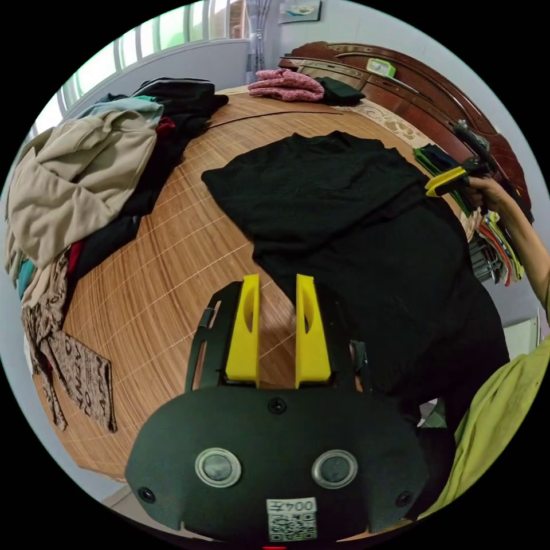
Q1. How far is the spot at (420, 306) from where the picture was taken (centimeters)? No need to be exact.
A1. About 21 centimeters.

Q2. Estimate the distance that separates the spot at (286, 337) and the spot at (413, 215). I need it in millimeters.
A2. 392 millimeters or so.

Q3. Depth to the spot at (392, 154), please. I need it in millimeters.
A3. Close to 362 millimeters.

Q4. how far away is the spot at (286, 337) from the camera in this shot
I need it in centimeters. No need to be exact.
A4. Maybe 20 centimeters.

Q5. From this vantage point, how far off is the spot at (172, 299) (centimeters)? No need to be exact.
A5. Roughly 21 centimeters.

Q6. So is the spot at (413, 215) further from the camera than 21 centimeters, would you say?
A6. Yes

